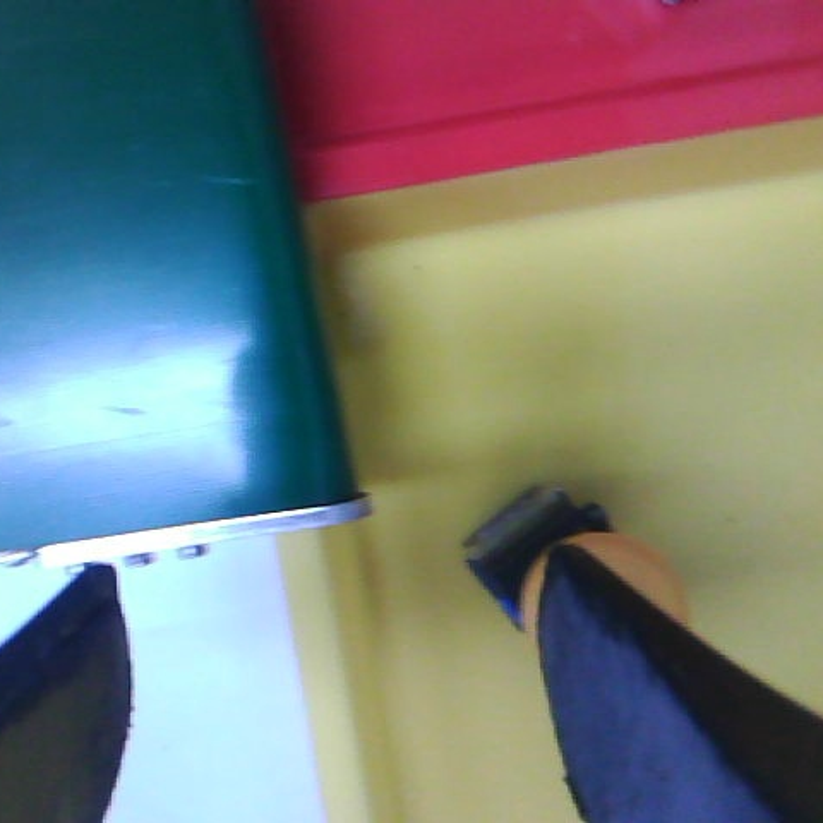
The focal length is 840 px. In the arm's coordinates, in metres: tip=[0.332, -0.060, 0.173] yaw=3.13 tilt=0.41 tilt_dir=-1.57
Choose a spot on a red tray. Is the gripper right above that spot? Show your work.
Red tray: pixel (405, 93)
Where the gripper would land: (345, 519)
Error right in the image: about 0.022 m
Error up in the image: about 0.132 m
Image right, in the arm's axes = (cos(yaw), sin(yaw)) = (cos(3.13), sin(3.13)) = (-1.000, 0.012)
Image up, in the arm's axes = (-sin(yaw), cos(yaw)) = (-0.012, -1.000)
Move = error right * image right + error up * image up = 0.022 * (-1.000, 0.012) + 0.132 * (-0.012, -1.000) = (-0.024, -0.132) m
Goal = tip + move = (0.332, -0.060) + (-0.024, -0.132) = (0.308, -0.192) m
Distance to move = sqrt((-0.024)^2 + (-0.132)^2) = 0.134 m
Lined up (within 0.02 m)? 0.134 >= 0.02, so no
